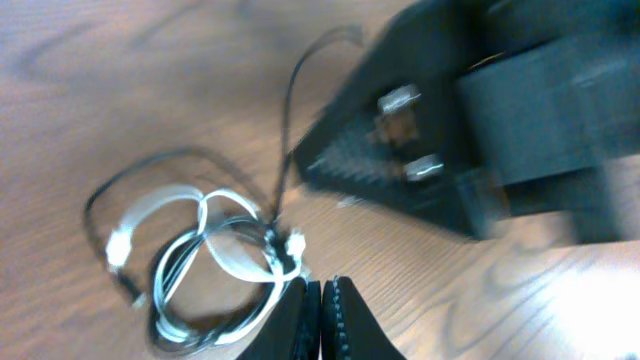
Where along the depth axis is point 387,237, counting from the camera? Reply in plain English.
The distance from the camera to point 387,237 is 36.9 centimeters.
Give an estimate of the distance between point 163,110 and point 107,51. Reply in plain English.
The straight-line distance between point 163,110 and point 107,51 is 9.0 centimeters.
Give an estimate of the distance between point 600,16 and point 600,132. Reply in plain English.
The 3D distance between point 600,16 and point 600,132 comes to 2.8 centimeters.
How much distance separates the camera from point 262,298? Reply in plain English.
Point 262,298 is at a depth of 30.5 centimeters.
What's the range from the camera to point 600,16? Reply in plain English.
Point 600,16 has a depth from the camera of 7.5 centimeters.
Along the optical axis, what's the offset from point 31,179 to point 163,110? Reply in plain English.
The distance from the camera to point 163,110 exceeds that to point 31,179 by 6.0 centimeters.
